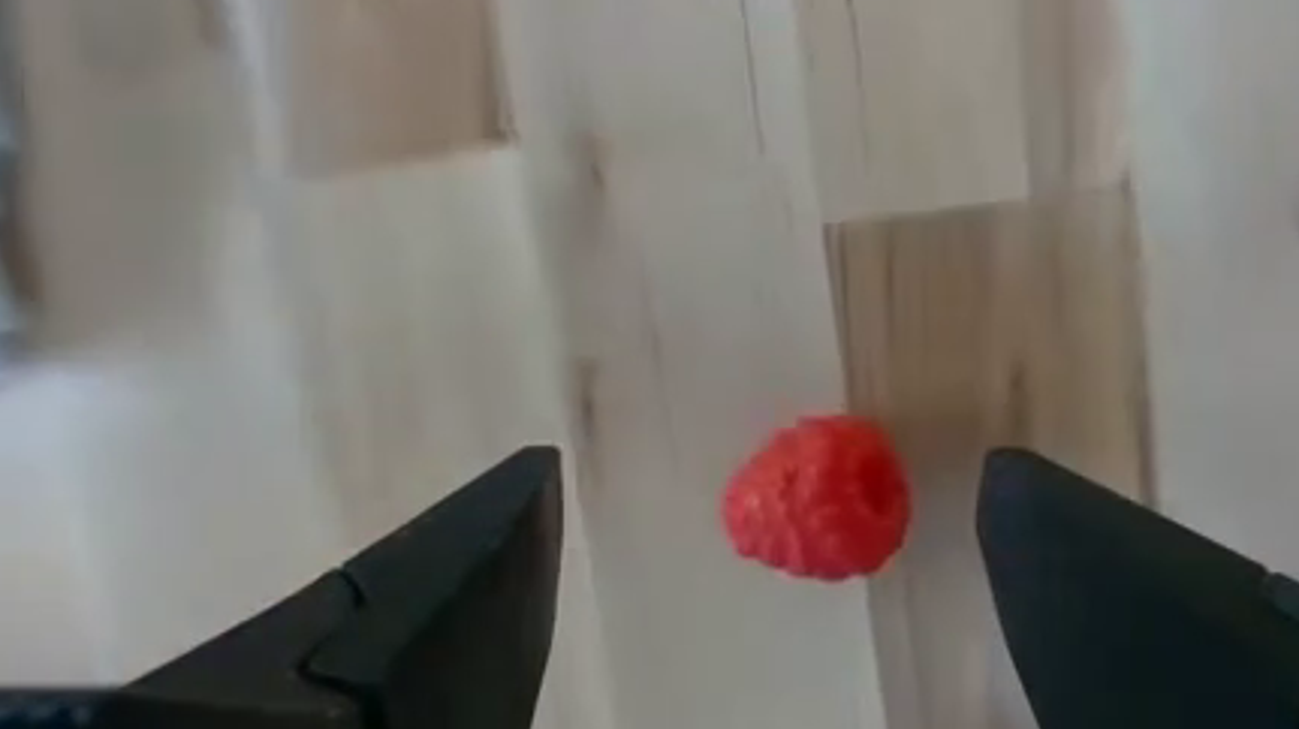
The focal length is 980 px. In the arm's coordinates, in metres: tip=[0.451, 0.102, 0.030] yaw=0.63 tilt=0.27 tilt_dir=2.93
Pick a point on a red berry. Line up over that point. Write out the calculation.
Red berry: pixel (821, 495)
Where the gripper would land: (812, 439)
Gap right in the picture ~ 0.002 m
Gap up in the picture ~ -0.006 m
Picture right, in the arm's axes = (cos(yaw), sin(yaw)) = (cos(0.63), sin(0.63)) = (0.808, 0.589)
Picture up, in the arm's axes = (-sin(yaw), cos(yaw)) = (-0.589, 0.808)
Move = gap right * picture right + gap up * picture up = 0.002 * (0.808, 0.589) + (-0.006) * (-0.589, 0.808) = (0.005, -0.004) m
Target = tip + move = (0.451, 0.102) + (0.005, -0.004) = (0.456, 0.098) m
Distance to move = sqrt(0.005**2 + (-0.004)**2) = 0.006 m
Lined up before moving (within 0.02 m)? 0.006 < 0.02, so yes
